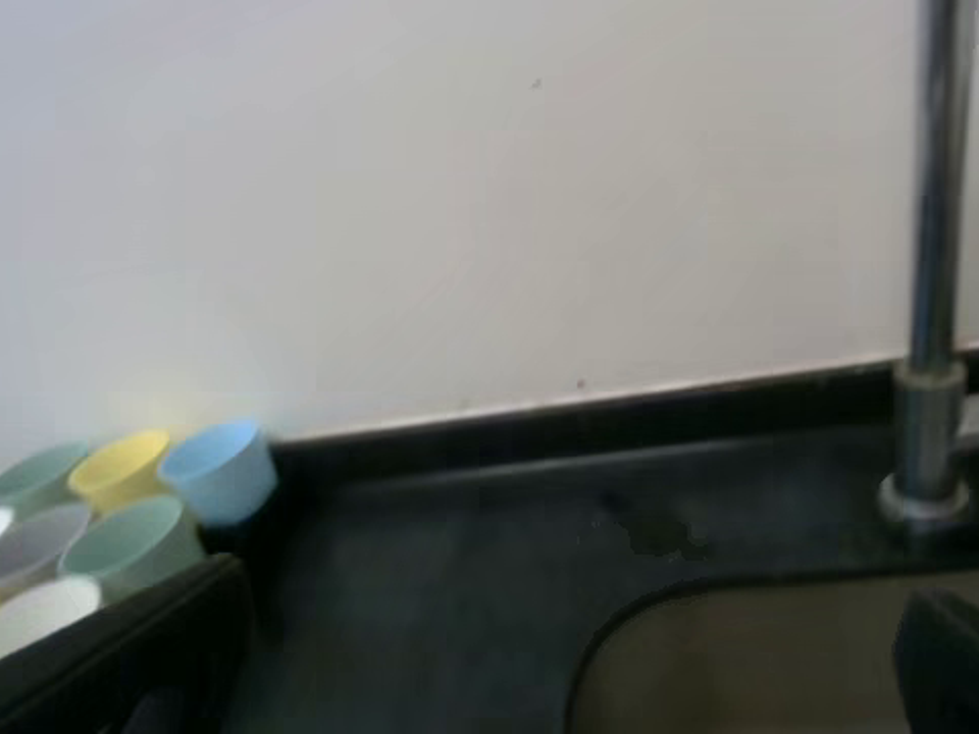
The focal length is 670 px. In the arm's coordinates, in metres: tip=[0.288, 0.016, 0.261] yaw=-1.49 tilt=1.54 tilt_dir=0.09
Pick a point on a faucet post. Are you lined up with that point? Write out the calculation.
Faucet post: at (929, 268)
Going straight down, the gripper lands: below the image
Gap right in the image ≈ 0.160 m
Gap up in the image ≈ 0.260 m
Image right, in the arm's axes = (cos(yaw), sin(yaw)) = (cos(-1.49), sin(-1.49)) = (0.081, -0.997)
Image up, in the arm's axes = (-sin(yaw), cos(yaw)) = (0.997, 0.081)
Move = gap right × image right + gap up × image up = 0.160 × (0.081, -0.997) + 0.260 × (0.997, 0.081) = (0.272, -0.138) m
Target = tip + move = (0.288, 0.016) + (0.272, -0.138) = (0.560, -0.122) m
Distance to move = √(0.272² + (-0.138)²) = 0.305 m
Lined up (within 0.02 m)? 0.305 ≥ 0.02, so no
